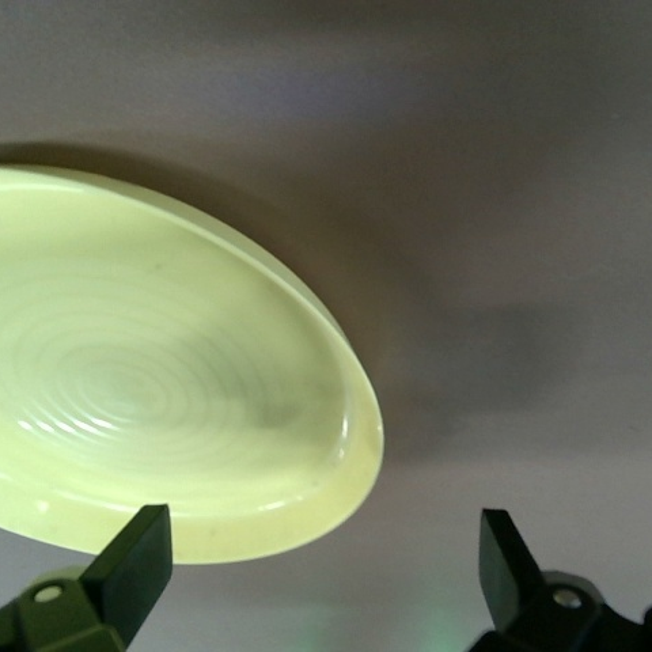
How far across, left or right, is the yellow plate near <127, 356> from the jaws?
Something like 6.8 cm left.

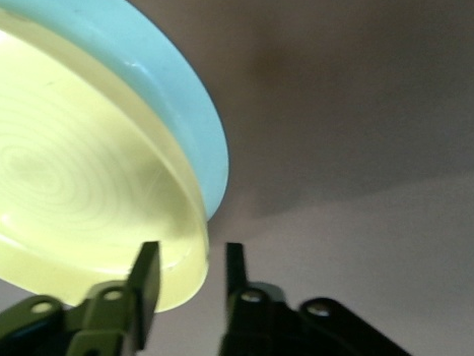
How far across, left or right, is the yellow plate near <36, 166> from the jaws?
Something like 7.2 cm left.

